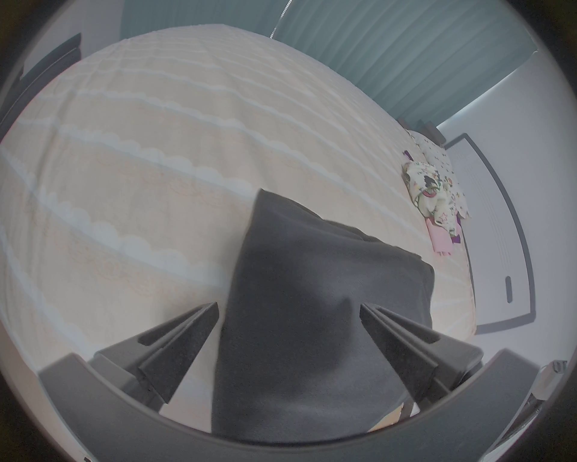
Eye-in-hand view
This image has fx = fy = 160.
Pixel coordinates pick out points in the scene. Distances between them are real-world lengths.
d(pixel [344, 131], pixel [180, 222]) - 0.324 metres
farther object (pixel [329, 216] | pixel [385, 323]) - pixel [329, 216]
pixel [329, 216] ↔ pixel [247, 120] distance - 0.153 metres
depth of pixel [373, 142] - 0.340 metres
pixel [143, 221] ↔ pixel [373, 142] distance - 0.470 metres
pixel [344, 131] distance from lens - 0.272 metres
